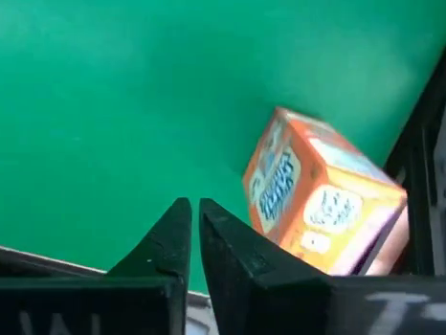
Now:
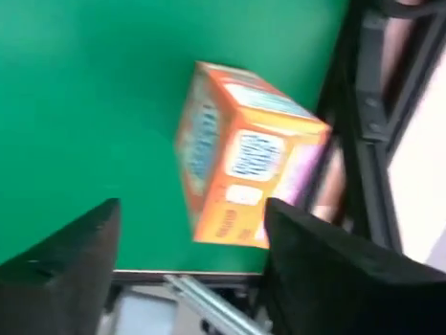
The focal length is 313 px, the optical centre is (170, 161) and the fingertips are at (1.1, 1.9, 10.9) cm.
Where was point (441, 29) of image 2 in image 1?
out of view
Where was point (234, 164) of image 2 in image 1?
[312, 214]
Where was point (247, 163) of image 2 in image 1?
[325, 215]
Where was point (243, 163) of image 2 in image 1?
[321, 214]
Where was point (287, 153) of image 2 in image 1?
[363, 212]
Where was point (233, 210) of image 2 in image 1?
[303, 254]
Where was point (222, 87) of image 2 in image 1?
[307, 142]
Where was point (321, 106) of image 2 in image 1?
[390, 163]
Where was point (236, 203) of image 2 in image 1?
[308, 249]
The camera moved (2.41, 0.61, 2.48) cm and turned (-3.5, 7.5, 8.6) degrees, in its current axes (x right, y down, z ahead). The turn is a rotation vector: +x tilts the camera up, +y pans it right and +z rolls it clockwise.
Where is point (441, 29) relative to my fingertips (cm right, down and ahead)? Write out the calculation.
Match in image 1: out of view, so can't triangulate
Estimated depth ≈ 22.1 cm
Right of the camera ≈ 19.5 cm
Down from the camera ≈ -9.5 cm
From the fingertips = (right, down, depth) - fingertips = (19.5, -9.5, 22.1) - (1.1, 1.9, 10.9) = (18.4, -11.4, 11.2) cm
Would closing now pinch that exact spot? no
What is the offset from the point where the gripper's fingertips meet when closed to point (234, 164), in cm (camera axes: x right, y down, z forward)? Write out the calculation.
Match in image 1: (312, 214)
Lens distortion: small
With the camera's turn undone = (312, 214) rotated by (3.5, -7.5, -8.6) degrees = (269, 175)
Shift in x = 269 - 234 = 35 px
Pixels from centre = 269 - 170 = 99 px
Depth = (focal length · move right - pixels from centre · move ahead) / shift = (313 · 2.41 - 99 · 2.48) / 35 = (754.33 - 245.52) / 35 = 508.81 / 35 = 14.5 cm
Right of the camera = (x - centre x) · depth / focal length = (234 - 170) · 14.5 / 313 = 3.0 cm
Down from the camera = (y - centre y) · depth / focal length = (164 - 161) · 14.5 / 313 = 0.1 cm
From the fingertips = (right, down, depth) - fingertips = (3.0, 0.1, 14.5) - (1.1, 1.9, 10.9) = (1.9, -1.8, 3.6) cm
Would closing now pinch that exact spot? no
